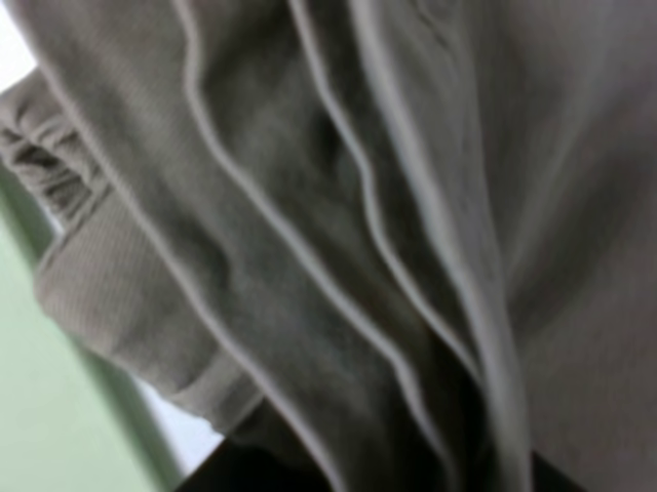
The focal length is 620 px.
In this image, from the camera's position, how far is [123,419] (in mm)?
253

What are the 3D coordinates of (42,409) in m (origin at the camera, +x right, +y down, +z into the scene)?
(-0.115, 0.067, 0.254)

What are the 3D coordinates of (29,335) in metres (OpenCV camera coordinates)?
(-0.116, 0.036, 0.244)

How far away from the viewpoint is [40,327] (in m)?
0.243

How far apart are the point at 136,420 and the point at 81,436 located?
0.96 inches

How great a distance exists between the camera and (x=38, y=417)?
25.5 cm

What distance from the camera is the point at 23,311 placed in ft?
0.791

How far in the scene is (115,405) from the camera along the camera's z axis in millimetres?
252

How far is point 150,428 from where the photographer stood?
25.6cm

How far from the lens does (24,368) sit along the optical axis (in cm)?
24.9

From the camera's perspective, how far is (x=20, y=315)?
0.242m

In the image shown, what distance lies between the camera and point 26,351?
24.6 cm

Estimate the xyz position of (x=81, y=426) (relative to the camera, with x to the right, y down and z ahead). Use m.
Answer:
(-0.100, 0.075, 0.256)
